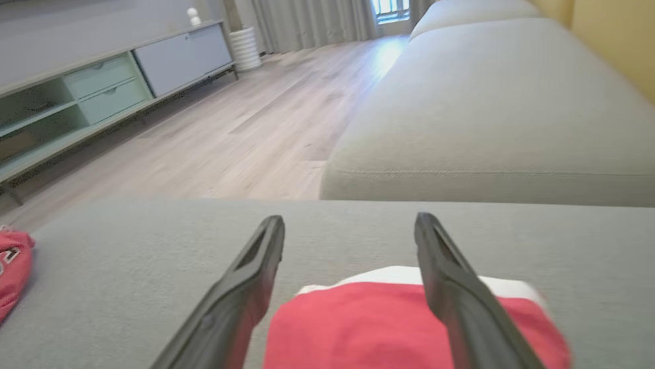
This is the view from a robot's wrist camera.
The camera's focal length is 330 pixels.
From the camera's point of view, is the folded garment at (358, 344) more than 35 centimetres away? Answer yes or no.
no
What distance separates the spot at (294, 62) from the camera? Say it as you would aloud.
three hundred twenty-one centimetres
i need the depth for the spot at (49, 65)
Say it as you would aloud.
two hundred four centimetres
Report the point-to-point distance between the folded garment at (358, 344) and the spot at (172, 214). Say it as you would aloud.
thirty-seven centimetres
